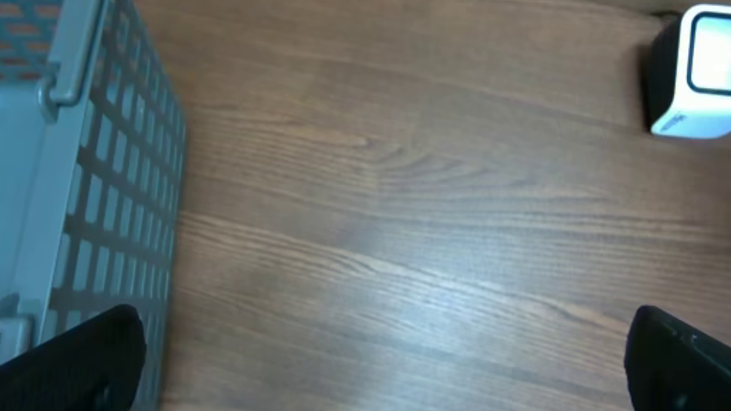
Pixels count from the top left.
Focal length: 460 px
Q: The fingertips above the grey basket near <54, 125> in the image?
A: No
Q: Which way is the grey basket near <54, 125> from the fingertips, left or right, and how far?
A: Left by 14.7cm
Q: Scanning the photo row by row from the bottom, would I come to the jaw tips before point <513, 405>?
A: No
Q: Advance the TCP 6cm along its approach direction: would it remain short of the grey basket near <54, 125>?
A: Yes
